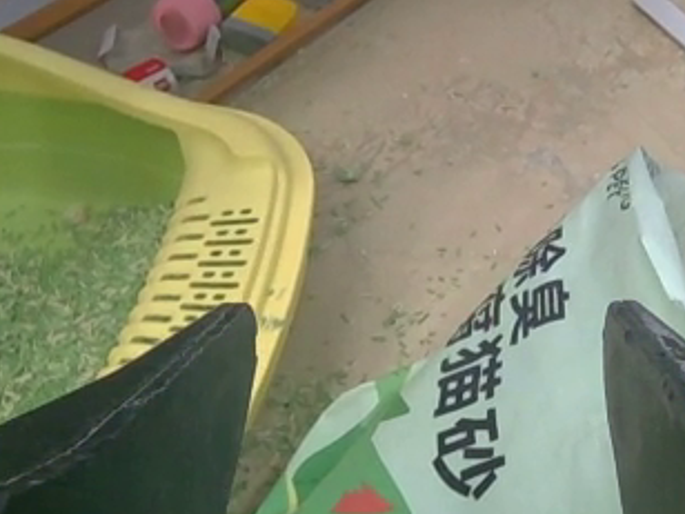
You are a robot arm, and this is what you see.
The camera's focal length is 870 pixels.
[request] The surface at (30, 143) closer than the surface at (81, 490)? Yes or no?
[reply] No
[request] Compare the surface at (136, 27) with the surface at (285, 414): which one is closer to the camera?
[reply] surface at (285, 414)
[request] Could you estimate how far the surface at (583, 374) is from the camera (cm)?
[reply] 26.8
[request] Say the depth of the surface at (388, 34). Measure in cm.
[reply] 67.3
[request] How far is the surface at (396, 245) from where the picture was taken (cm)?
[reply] 54.5
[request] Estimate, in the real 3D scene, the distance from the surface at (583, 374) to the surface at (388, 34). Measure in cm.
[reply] 45.9
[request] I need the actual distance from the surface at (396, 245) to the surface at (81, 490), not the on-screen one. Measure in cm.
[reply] 46.2
